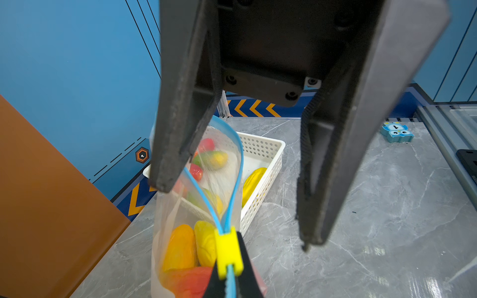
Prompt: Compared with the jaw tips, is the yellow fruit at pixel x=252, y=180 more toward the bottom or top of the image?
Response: Top.

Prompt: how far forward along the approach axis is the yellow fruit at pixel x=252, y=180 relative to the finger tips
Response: 26.8 centimeters.

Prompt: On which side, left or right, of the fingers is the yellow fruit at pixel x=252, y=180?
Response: Right.

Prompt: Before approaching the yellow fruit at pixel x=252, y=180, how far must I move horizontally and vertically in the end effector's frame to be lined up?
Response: 4.6 centimeters to the right; 16.7 centimeters down.

